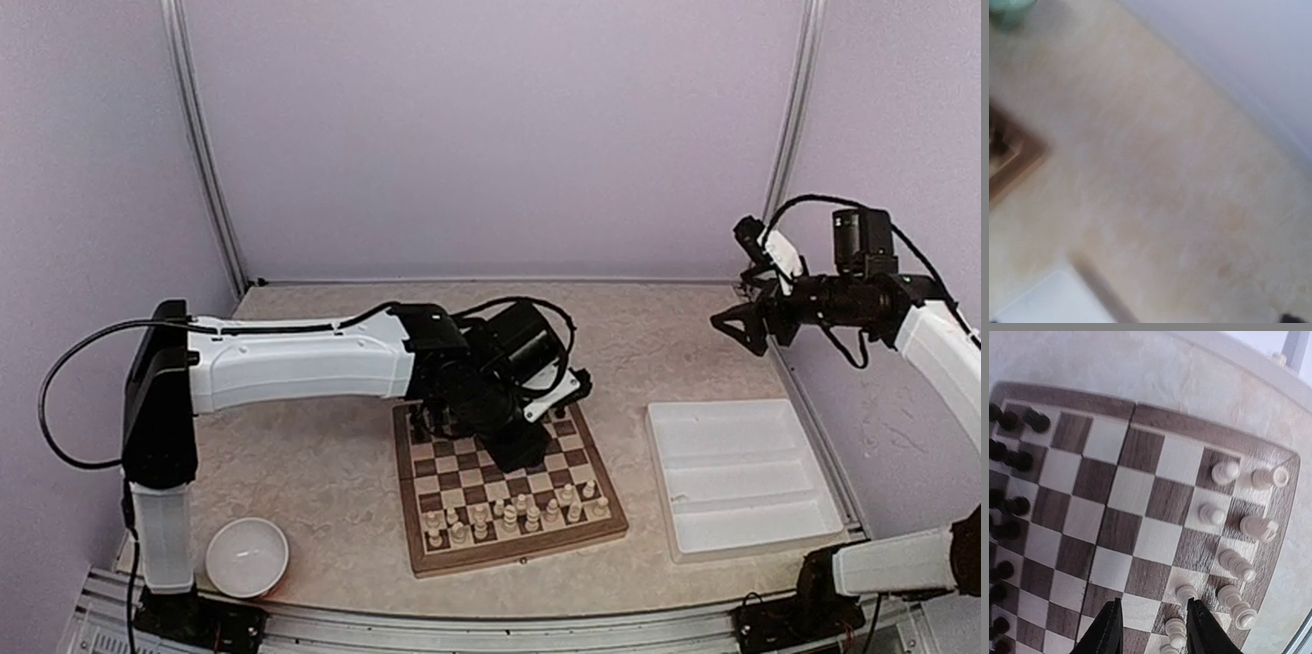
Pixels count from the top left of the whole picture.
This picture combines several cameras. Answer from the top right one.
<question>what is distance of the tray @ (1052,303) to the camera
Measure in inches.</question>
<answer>around 12.5 in</answer>
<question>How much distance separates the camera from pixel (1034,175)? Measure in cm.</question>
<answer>around 38.5 cm</answer>
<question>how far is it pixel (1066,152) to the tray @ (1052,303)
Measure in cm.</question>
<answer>around 18.2 cm</answer>
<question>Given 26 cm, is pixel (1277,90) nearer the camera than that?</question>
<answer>no</answer>
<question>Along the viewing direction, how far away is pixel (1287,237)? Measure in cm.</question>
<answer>around 44.4 cm</answer>
